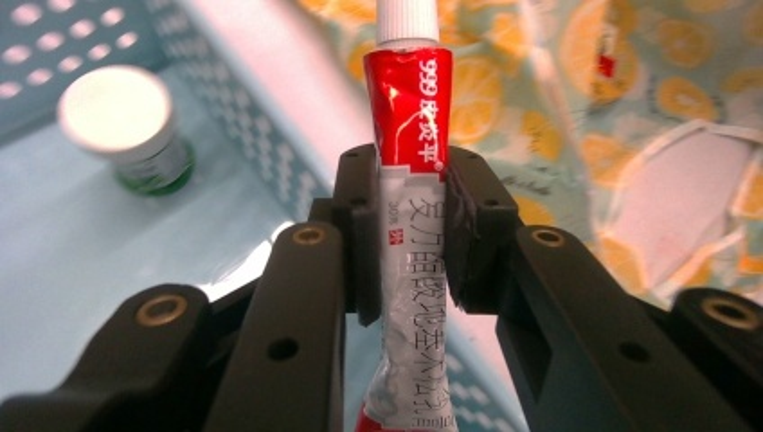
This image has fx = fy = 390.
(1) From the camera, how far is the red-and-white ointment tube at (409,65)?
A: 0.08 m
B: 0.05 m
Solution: A
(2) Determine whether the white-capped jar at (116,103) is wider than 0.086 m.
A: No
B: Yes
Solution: A
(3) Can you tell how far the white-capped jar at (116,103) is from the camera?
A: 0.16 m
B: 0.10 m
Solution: A
